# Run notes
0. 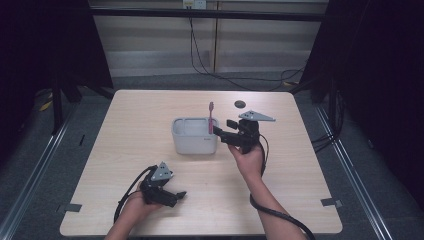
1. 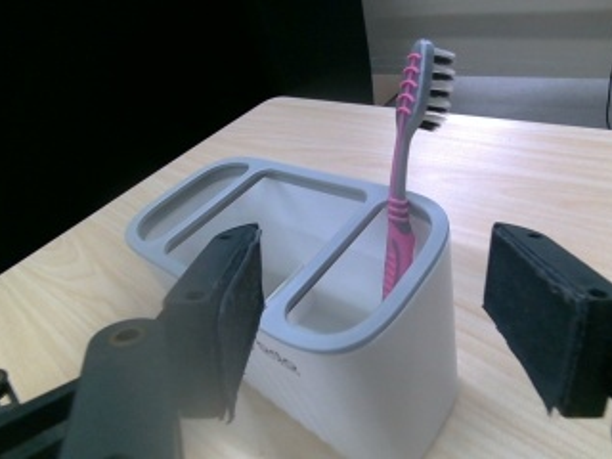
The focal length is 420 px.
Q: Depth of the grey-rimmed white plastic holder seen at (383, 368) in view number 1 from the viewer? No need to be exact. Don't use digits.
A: one hundred thirty-five millimetres
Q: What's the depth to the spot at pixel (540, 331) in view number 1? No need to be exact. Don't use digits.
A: seventy-eight millimetres
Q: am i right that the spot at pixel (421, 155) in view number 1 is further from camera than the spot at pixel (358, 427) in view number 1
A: yes
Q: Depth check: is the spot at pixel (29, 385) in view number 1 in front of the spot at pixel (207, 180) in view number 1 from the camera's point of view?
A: no
